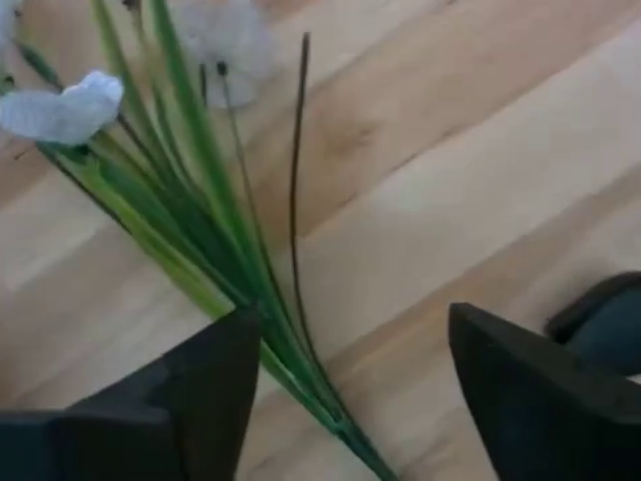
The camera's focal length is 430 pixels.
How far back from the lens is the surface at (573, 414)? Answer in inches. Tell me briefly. The camera is separated from the surface at (573, 414) by 2.4 inches.
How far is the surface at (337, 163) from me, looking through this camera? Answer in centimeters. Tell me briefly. The depth of the surface at (337, 163) is 15.3 centimeters.
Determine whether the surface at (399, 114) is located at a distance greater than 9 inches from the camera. No
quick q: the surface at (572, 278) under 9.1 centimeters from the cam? No
